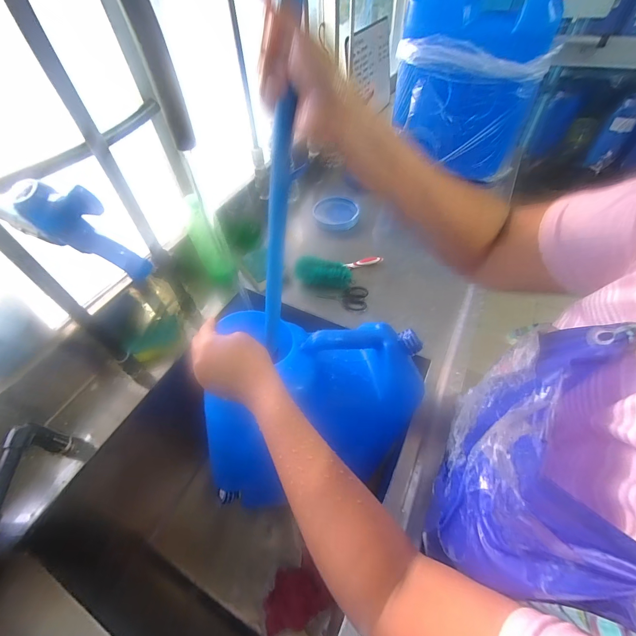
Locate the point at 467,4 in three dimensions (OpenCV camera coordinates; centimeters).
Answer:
(32.3, -67.6, 66.3)

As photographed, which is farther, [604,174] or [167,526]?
[604,174]

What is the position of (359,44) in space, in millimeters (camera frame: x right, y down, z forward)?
(147, -959, 1080)

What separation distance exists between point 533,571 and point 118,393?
2.235ft

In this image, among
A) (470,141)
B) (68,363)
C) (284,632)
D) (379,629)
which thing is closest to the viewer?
(379,629)

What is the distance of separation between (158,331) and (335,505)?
476 mm

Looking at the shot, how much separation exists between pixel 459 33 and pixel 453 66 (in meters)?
0.055

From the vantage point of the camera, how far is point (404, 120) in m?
0.832

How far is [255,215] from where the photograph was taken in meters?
0.713

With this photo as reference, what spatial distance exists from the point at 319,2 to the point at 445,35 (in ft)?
1.553

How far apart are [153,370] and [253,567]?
1.538 feet

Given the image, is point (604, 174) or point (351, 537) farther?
point (604, 174)

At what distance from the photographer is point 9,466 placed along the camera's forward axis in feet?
1.281

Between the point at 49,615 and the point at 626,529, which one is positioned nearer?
the point at 626,529

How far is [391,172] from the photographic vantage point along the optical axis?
28.9 centimetres

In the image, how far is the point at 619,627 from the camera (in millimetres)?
139

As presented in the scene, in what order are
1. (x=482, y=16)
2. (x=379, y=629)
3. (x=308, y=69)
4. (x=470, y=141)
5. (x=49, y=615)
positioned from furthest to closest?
(x=470, y=141)
(x=482, y=16)
(x=49, y=615)
(x=308, y=69)
(x=379, y=629)

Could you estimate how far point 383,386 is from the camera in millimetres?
455

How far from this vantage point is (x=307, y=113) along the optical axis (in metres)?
0.263

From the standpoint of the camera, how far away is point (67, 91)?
0.333 metres

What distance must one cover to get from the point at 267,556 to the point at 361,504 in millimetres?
546

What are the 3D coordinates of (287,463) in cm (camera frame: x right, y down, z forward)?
(-2.8, 13.6, 28.9)

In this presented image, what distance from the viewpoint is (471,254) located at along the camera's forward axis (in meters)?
0.324
